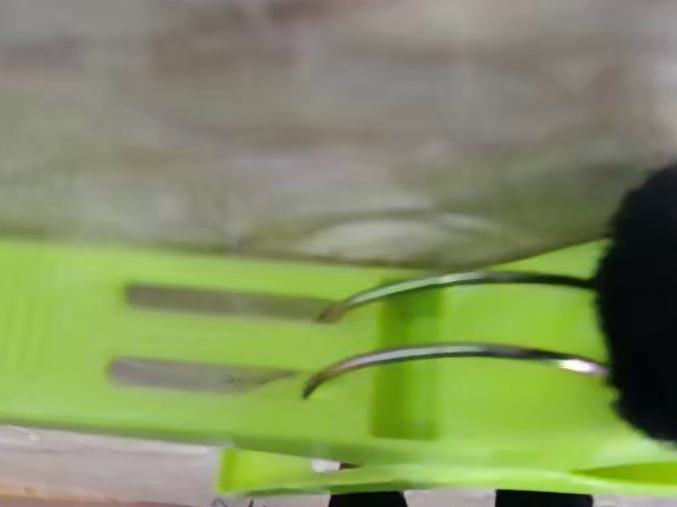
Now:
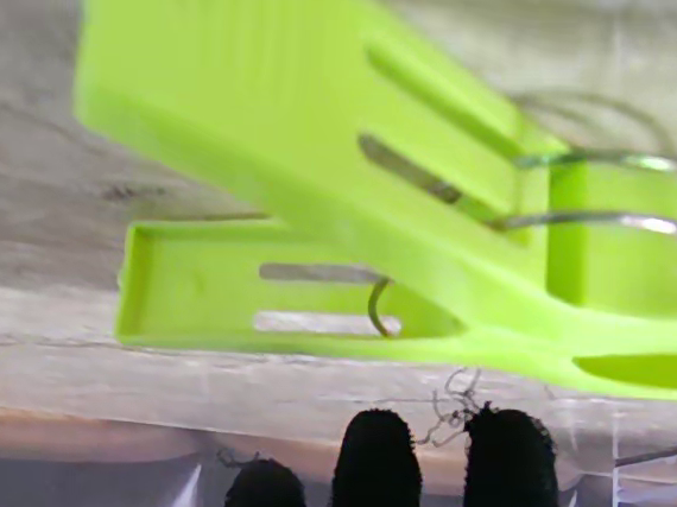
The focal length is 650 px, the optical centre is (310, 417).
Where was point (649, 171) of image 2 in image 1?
moved
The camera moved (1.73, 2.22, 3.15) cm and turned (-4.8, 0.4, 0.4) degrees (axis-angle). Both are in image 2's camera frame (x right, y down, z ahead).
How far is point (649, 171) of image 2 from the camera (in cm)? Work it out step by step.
Match in image 1: it moved, so can't triangulate
Depth ~ 10.3 cm
